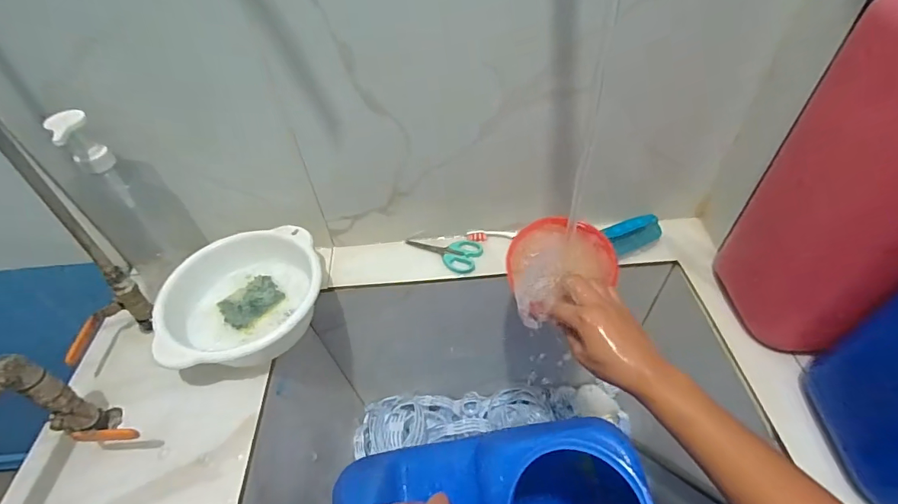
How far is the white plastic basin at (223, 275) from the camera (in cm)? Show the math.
Opposite edges: (156, 297), (317, 297)
True span across the view ≈ 21.5 cm
Span in the image = 317 - 156 = 161 px
Focal length ≈ 430 px
Distance = focal length · true span / span in the image = 430 · 21.5 / 161 = 57.4 cm
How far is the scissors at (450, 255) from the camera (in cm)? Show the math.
Opposite edges: (408, 244), (481, 244)
True span across the view ≈ 11.4 cm
Span in the image = 481 - 408 = 73 px
Distance = focal length · true span / span in the image = 430 · 11.4 / 73 = 67.2 cm
